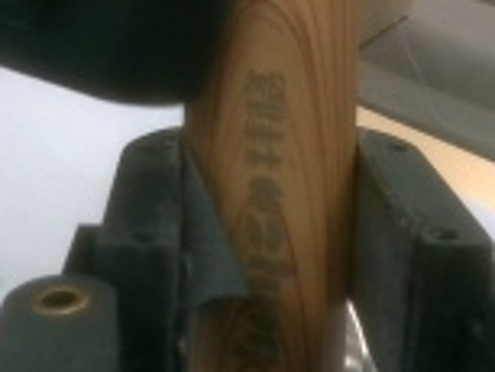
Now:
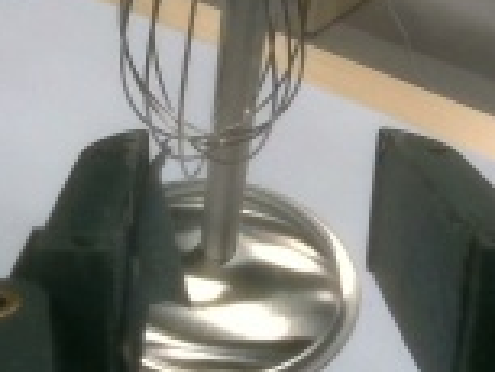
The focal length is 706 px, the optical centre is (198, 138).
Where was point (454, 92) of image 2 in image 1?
[467, 128]
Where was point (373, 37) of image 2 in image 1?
[386, 71]
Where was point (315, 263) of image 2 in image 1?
hidden
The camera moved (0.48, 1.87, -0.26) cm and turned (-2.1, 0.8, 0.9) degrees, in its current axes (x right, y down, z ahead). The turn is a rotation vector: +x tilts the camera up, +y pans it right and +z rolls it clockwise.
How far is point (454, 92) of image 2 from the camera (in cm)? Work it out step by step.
Match in image 1: (467, 128)
Lens distortion: small
With the camera's turn undone = (467, 128) rotated by (2.1, -0.8, -0.9) degrees = (456, 98)
Disparity in y = 98 - 92 = 6 px, too small to triangulate
Depth by eye ≈ 186.8 cm
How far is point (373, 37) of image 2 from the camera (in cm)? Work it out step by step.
Match in image 1: (386, 71)
Lens distortion: small
With the camera's turn undone = (386, 71) rotated by (2.1, -0.8, -0.9) degrees = (375, 42)
Disparity in y = 42 - 37 = 5 px, too small to triangulate
Depth by eye ≈ 209.7 cm
